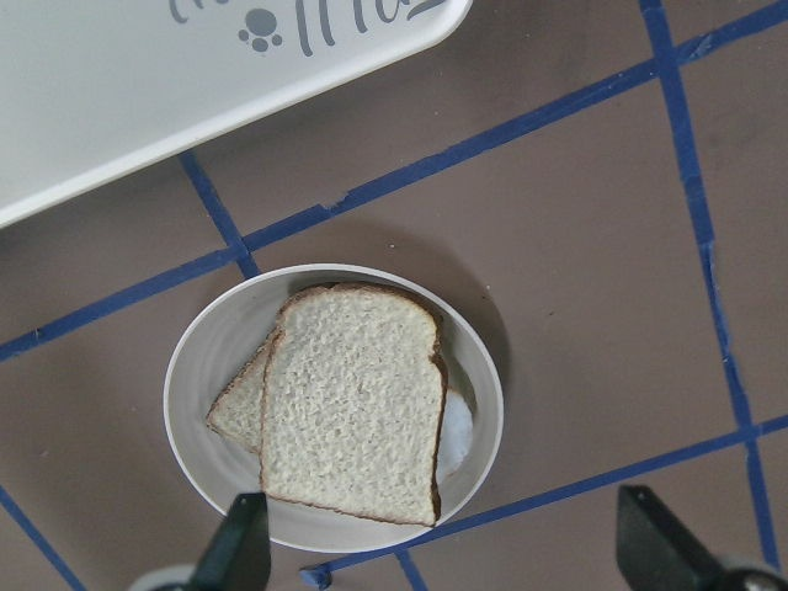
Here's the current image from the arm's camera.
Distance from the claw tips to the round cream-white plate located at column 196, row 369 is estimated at 219mm.
